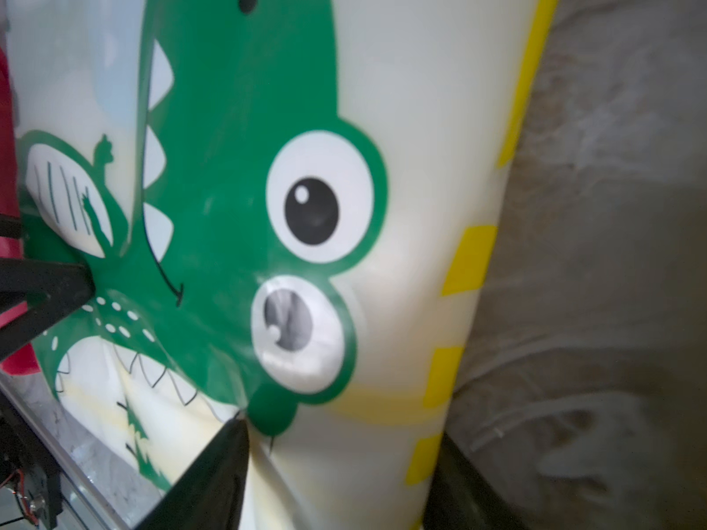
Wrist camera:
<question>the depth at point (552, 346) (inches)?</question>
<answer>Its depth is about 3.2 in.</answer>
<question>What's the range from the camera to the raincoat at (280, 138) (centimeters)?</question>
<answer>Close to 6.2 cm.</answer>
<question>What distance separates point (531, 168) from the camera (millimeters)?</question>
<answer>I'd estimate 79 mm.</answer>
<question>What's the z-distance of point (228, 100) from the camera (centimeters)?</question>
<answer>Maybe 6.6 cm.</answer>
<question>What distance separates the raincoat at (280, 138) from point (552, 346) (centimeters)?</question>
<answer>My estimate is 8.3 cm.</answer>
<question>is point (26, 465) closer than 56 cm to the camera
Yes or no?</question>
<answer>yes</answer>
